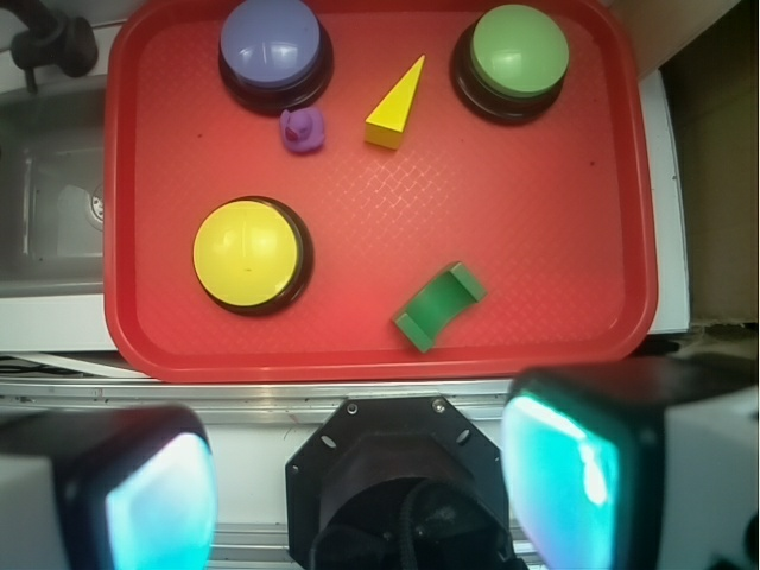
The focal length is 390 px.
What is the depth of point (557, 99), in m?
0.301
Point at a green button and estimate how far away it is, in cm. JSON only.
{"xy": [518, 51], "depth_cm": 26.8}
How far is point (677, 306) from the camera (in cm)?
30.4
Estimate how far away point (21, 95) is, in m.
0.297
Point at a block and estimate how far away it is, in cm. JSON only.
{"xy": [436, 306], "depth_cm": 27.9}
